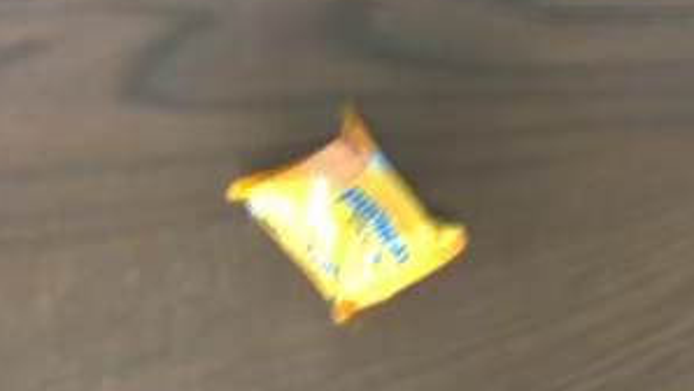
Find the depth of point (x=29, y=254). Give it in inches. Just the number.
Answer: 12.4
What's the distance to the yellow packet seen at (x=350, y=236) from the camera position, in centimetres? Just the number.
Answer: 29.1
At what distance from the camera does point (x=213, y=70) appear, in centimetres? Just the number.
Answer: 34.2
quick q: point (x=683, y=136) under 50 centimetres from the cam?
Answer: Yes.
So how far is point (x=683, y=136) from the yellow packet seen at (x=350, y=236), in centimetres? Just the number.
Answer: 16.1
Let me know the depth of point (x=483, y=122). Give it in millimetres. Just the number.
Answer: 335
